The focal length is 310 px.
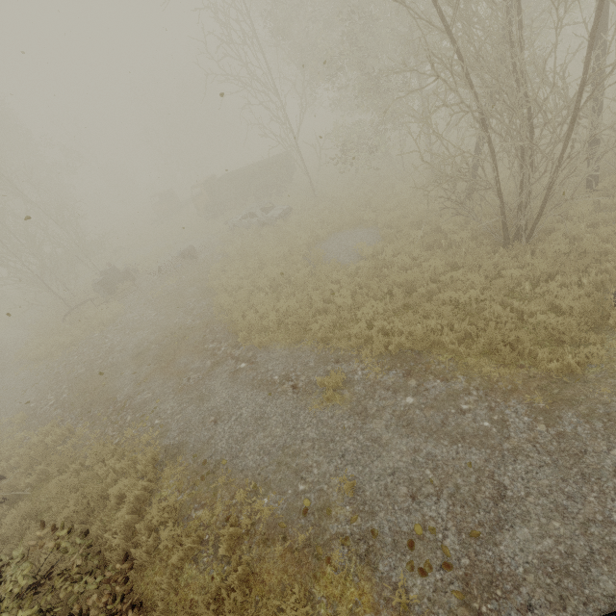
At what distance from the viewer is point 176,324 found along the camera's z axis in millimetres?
12898

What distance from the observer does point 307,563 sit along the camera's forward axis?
492 cm

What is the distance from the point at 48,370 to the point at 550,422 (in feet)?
58.4

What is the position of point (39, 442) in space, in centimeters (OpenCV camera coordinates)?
(-830, 416, 954)

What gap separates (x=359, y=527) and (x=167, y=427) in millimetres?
5702

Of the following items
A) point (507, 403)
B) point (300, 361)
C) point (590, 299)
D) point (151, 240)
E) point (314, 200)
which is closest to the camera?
point (507, 403)

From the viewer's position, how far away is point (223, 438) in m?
7.43

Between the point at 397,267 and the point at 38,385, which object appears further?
the point at 38,385

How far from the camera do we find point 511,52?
21.5 ft

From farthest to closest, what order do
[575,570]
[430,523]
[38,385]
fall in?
1. [38,385]
2. [430,523]
3. [575,570]

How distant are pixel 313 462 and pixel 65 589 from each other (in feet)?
13.2

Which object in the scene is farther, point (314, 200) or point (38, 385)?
point (314, 200)

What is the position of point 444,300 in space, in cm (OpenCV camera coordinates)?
(377, -20, 852)

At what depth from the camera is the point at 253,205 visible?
61.4 ft

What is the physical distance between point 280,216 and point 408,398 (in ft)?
45.6

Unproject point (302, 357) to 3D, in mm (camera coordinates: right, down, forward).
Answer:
(-150, 1403, 8719)

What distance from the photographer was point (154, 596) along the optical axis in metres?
5.30

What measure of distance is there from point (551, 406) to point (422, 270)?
4.74 metres

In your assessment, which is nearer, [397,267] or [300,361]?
[300,361]

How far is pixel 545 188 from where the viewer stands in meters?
7.63

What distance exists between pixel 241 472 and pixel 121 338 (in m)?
10.1
